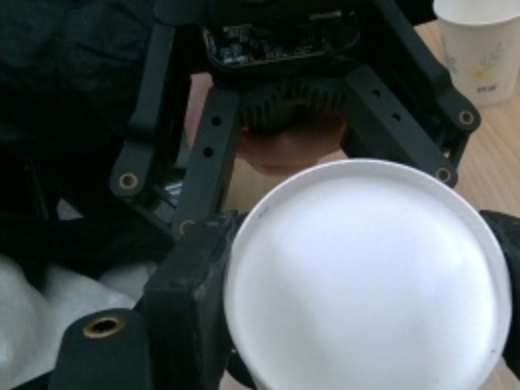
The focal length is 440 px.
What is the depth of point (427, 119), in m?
0.145
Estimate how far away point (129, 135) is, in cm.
12.8
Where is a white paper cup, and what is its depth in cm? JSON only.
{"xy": [367, 295], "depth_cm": 8.1}
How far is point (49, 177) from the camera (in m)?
0.304
